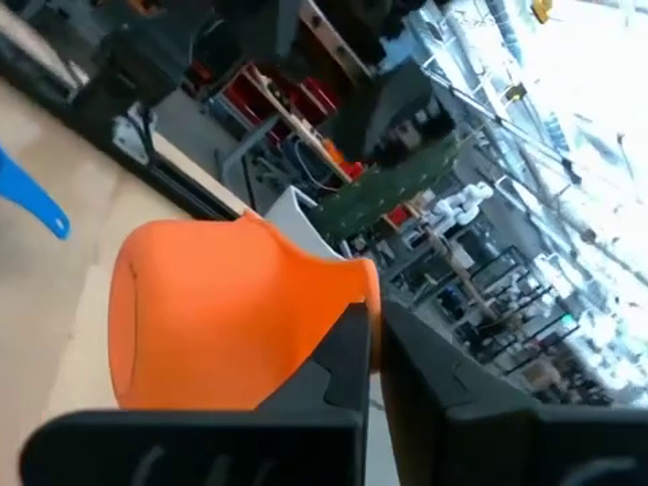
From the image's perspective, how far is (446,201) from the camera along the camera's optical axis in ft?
11.74

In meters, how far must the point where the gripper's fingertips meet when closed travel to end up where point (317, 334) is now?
0.02

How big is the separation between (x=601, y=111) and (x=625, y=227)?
4.170ft

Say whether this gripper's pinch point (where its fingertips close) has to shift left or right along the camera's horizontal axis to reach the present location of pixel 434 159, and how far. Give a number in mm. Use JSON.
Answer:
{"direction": "right", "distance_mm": 127}

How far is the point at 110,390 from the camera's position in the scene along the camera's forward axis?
324 mm

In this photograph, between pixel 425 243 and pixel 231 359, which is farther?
pixel 425 243

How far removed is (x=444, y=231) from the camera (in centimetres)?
359.7

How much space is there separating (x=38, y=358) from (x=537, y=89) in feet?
17.42

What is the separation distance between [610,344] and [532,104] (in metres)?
2.72

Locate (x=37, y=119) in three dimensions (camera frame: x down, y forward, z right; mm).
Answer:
(-137, 480, -317)

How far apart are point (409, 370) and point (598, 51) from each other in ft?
16.21

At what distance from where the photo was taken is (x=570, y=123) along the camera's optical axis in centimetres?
458.8

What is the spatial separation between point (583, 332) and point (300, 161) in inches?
142.91

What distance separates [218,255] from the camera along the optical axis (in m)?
0.14

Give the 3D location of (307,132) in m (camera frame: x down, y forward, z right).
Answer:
(-0.804, 3.194, -0.123)

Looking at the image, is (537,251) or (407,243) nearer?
(407,243)

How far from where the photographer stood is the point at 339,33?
22.9 centimetres

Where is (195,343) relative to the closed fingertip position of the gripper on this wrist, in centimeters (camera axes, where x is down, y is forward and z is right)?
(1.1, 2.1, -4.9)

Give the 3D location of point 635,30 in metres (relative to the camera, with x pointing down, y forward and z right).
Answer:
(-1.754, 3.561, 2.565)

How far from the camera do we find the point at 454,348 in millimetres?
77

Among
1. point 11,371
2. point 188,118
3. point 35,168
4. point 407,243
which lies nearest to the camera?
point 11,371

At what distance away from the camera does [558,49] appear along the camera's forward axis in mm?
4259

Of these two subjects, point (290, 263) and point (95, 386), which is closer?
point (290, 263)

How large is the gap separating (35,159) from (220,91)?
3625 millimetres

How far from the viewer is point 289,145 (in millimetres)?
3719

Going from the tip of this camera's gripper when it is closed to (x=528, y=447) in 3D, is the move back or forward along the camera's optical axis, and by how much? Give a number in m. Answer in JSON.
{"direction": "back", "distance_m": 0.072}

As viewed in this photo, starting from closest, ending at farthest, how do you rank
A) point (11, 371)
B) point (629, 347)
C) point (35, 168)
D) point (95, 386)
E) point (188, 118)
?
point (11, 371)
point (95, 386)
point (35, 168)
point (188, 118)
point (629, 347)
